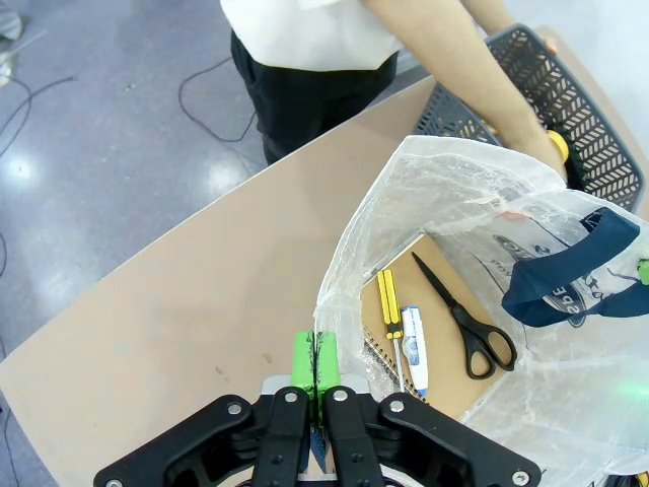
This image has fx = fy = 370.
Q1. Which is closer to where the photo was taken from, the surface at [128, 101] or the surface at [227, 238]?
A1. surface at [227, 238]

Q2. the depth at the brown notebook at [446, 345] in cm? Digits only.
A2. 42.0

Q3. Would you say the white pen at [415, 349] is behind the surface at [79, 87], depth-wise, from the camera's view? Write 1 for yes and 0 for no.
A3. 0

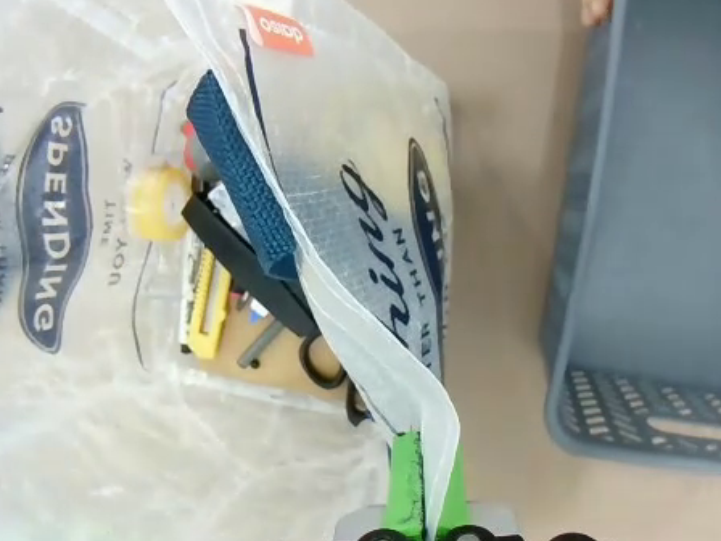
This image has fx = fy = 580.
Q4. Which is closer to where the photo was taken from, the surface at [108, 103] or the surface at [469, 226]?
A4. surface at [108, 103]

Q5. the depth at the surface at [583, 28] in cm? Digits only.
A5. 35.6

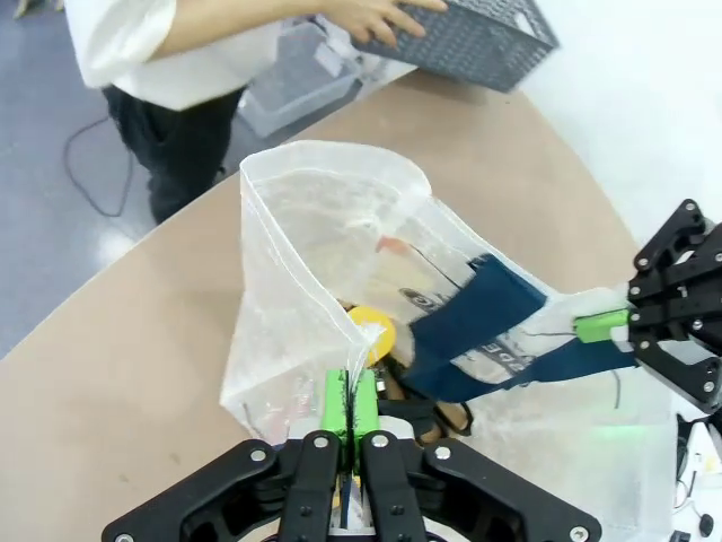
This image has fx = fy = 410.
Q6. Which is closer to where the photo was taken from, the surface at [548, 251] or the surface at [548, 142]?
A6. surface at [548, 251]

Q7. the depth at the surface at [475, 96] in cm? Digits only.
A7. 64.0

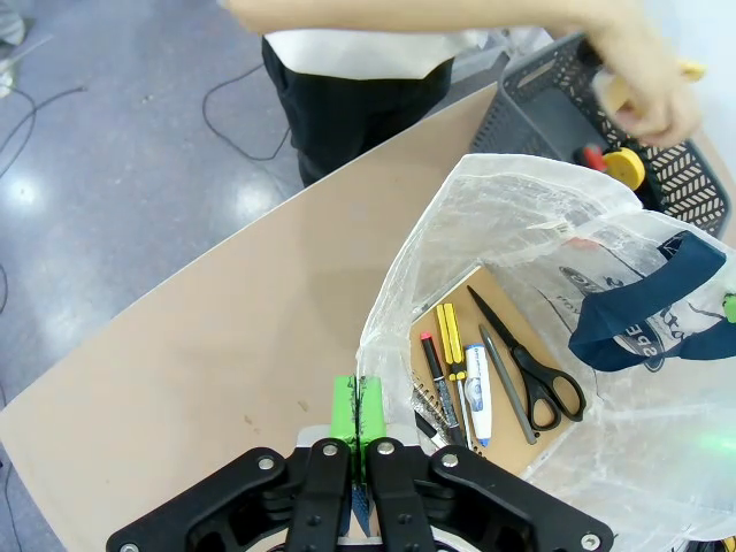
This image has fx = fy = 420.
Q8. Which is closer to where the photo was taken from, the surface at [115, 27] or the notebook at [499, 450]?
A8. notebook at [499, 450]

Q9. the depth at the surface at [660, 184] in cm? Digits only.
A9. 43.1

